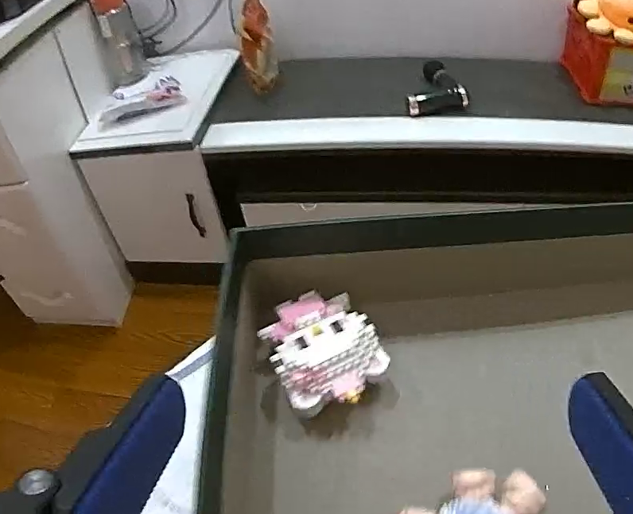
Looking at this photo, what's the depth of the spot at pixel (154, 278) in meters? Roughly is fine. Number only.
1.23
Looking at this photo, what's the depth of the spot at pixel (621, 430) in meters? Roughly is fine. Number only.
0.08
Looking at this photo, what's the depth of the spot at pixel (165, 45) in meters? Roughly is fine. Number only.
1.11
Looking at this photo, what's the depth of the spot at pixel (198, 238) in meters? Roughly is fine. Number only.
1.09
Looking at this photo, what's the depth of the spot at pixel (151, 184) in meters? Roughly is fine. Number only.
0.97
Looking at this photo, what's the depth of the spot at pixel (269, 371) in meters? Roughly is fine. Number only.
0.21
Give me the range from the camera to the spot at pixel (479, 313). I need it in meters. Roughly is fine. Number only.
0.22
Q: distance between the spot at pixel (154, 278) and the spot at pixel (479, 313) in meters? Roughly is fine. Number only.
1.12
